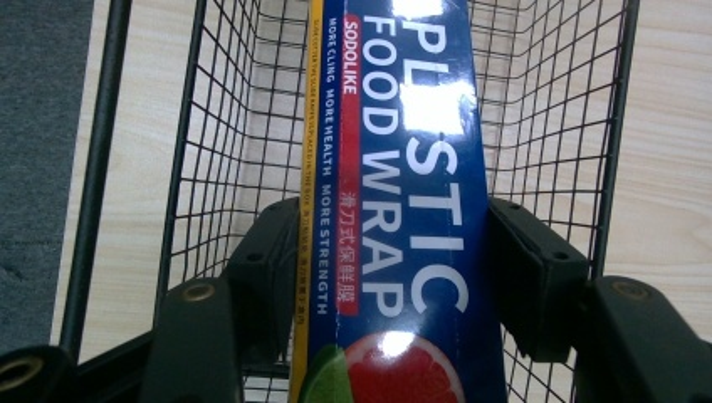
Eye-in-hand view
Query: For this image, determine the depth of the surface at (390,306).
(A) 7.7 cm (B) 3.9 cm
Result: A
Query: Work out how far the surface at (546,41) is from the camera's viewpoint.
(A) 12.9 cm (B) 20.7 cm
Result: B
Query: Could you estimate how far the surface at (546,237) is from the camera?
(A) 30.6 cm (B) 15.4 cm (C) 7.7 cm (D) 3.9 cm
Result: C
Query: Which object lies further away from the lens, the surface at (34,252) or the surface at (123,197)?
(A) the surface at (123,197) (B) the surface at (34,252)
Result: B
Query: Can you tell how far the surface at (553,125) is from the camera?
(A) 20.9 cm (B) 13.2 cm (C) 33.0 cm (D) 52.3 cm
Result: A
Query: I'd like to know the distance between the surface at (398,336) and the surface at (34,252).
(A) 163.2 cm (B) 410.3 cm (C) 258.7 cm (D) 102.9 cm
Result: D
